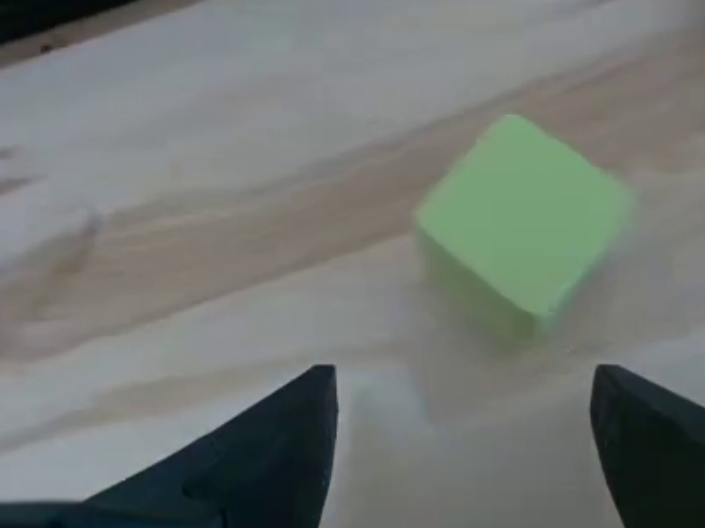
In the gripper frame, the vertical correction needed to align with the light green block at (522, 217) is 3.1 cm up.
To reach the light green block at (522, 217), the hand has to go right.
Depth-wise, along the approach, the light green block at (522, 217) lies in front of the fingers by 1.1 cm.
